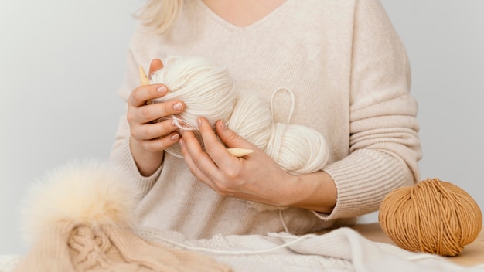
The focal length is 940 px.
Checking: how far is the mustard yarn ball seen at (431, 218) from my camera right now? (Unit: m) Depth: 1.032 m.
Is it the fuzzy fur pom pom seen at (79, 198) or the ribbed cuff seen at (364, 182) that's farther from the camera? Farther: the ribbed cuff
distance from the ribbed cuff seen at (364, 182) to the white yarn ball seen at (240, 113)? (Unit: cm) 20.3 cm
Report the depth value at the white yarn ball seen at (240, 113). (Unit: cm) I'd estimate 110.4 cm.
